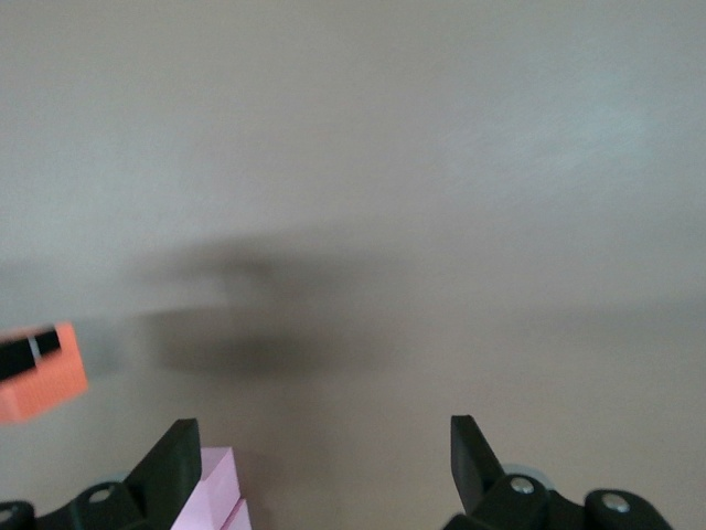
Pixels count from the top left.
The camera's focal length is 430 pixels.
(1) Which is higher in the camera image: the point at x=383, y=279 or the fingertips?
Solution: The point at x=383, y=279.
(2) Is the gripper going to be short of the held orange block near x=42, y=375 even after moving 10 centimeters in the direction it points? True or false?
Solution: True.
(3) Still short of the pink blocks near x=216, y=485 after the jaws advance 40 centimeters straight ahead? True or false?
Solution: False.
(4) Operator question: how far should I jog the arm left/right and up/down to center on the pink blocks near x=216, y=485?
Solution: Left 12.6 centimeters, down 18.8 centimeters.
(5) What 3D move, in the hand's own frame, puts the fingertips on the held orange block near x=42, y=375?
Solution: Left 26.2 centimeters, down 6.0 centimeters, forward 20.4 centimeters.
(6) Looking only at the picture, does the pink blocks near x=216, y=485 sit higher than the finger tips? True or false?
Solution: False.
